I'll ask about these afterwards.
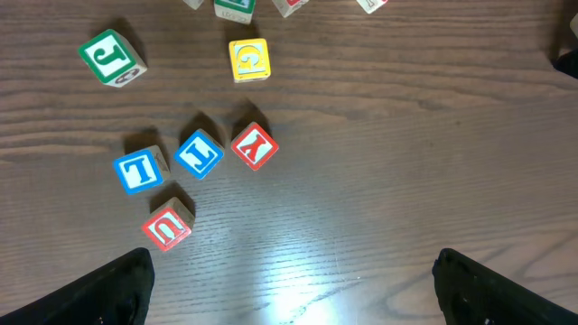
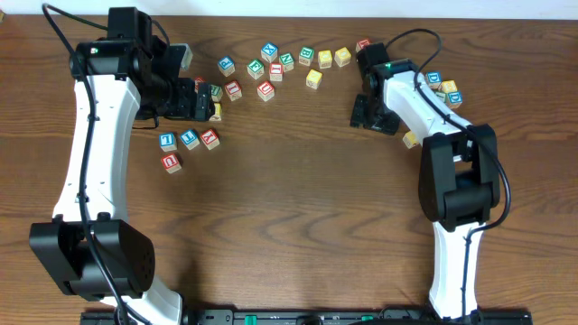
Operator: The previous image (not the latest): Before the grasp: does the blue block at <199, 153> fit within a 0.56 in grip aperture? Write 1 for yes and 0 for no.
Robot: 0
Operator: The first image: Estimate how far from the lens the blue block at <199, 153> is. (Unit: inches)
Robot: 9.5 in from the camera.
